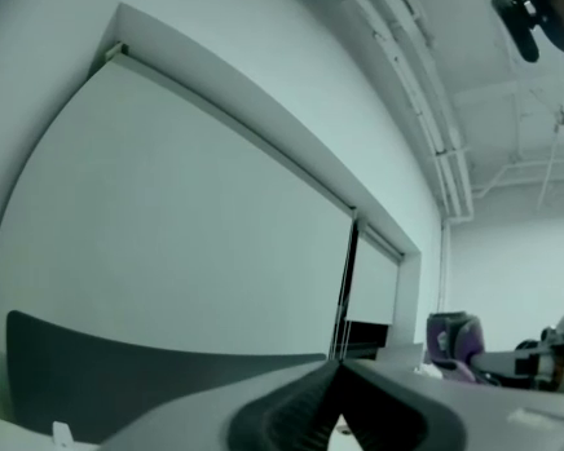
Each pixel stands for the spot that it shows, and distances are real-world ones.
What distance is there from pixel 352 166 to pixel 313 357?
0.824 meters

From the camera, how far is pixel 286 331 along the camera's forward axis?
0.697 m

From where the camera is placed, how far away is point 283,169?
2.761 feet

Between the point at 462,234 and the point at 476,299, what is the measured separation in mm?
979

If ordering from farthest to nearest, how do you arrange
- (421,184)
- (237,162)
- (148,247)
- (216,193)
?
(421,184) > (237,162) > (216,193) > (148,247)

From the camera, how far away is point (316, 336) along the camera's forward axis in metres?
0.773

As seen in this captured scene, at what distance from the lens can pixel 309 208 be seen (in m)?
0.891

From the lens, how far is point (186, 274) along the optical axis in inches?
21.86

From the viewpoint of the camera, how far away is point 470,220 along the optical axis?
6.309 feet

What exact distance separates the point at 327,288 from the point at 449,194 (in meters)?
2.555

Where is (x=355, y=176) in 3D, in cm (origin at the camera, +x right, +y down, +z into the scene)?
(33.4, -24.3, 88.9)

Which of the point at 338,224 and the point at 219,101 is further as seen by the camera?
the point at 338,224

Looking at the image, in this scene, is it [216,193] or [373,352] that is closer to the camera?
[216,193]

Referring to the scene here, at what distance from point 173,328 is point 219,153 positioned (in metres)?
0.567

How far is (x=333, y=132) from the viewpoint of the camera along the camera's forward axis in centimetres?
84.3

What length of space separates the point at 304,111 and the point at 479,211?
9.873 feet

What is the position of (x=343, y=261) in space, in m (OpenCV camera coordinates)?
(0.317, 0.185, 0.971)

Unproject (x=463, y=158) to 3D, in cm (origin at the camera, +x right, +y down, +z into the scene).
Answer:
(167.6, -76.0, 138.7)

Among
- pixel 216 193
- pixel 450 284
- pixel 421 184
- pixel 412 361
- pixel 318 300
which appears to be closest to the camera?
pixel 216 193

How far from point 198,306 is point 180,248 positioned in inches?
6.97

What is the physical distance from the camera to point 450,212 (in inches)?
84.84

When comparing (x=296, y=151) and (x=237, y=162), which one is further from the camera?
(x=296, y=151)

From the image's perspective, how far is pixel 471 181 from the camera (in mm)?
2104
